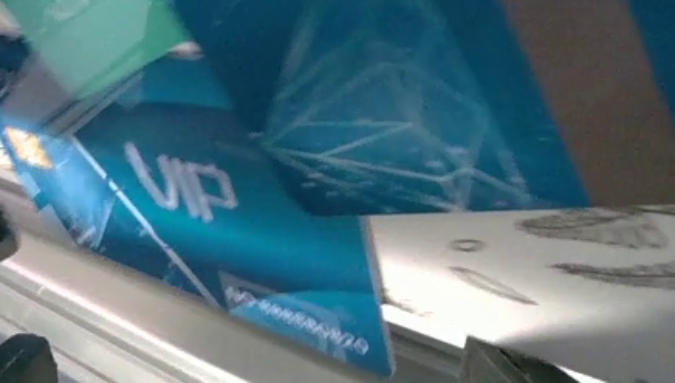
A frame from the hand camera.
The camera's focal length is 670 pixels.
**Question:** Find the depth of the surface at column 240, row 185. Roughly is fine. Say it as you would aloud.
**Answer:** Nine centimetres.

**Question:** Camera-to-surface at column 183, row 230 range? Roughly is fine. Say it as you would aloud.
**Answer:** Eleven centimetres.

**Question:** What depth would a depth sensor at the camera report for the surface at column 387, row 17? Roughly is fine. Say it as you would aloud.
**Answer:** Six centimetres.

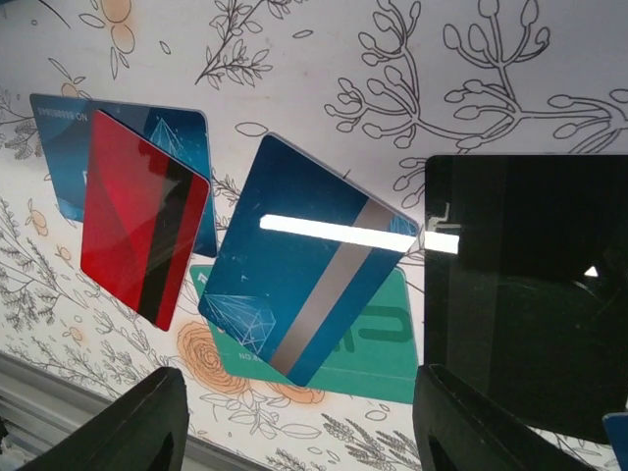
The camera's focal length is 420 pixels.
**Question:** Find the depth of the surface at column 282, row 303. Roughly is fine. Say it as you would aloud.
**Answer:** Fifteen centimetres.

**Question:** Camera-to-surface at column 169, row 77 range? Roughly is fine. Say it as you would aloud.
**Answer:** Thirteen centimetres.

**Question:** What depth would a depth sensor at the camera report for the surface at column 224, row 394? Roughly is fine. Say it as you would aloud.
**Answer:** Nineteen centimetres.

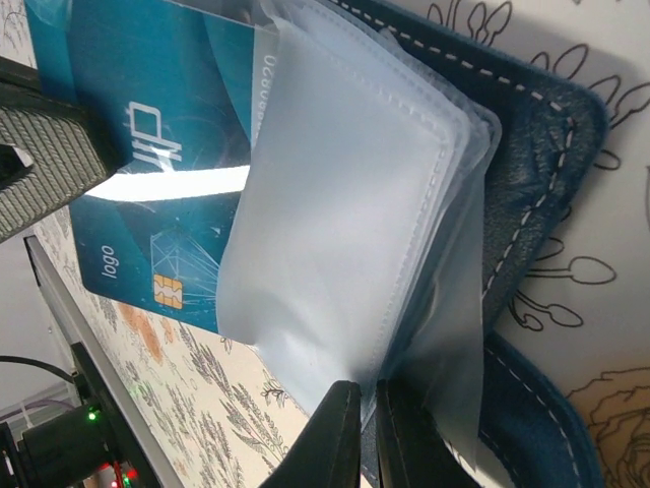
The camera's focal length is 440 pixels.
**Question:** Find the depth of the surface at column 174, row 121. Roughly is fine. Say it as you would aloud.
**Answer:** Ten centimetres.

**Question:** Camera-to-surface at column 105, row 328 range? Roughly is fine. Say it as you would aloud.
**Answer:** Thirty-seven centimetres.

**Question:** What depth would a depth sensor at the camera report for the surface at column 73, row 196? Roughly is fine. Say it as you would aloud.
**Answer:** Ten centimetres.

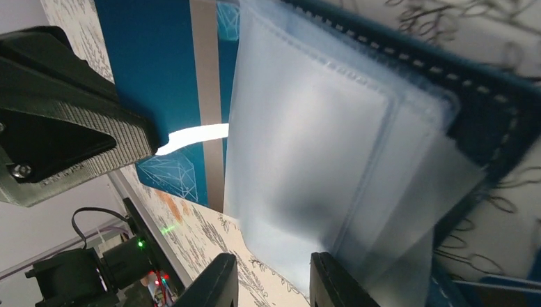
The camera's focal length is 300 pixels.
**Question:** Find the depth of the surface at column 349, row 223. Roughly is fine. Say it as you would aloud.
**Answer:** Eight centimetres.

**Question:** Camera-to-surface at column 12, row 298 range? Roughly is fine. Say it as you would aloud.
**Answer:** Thirty-four centimetres.

**Question:** What depth would a depth sensor at the camera report for the surface at column 268, row 250? Roughly is fine. Say it as you would aloud.
**Answer:** Eleven centimetres.

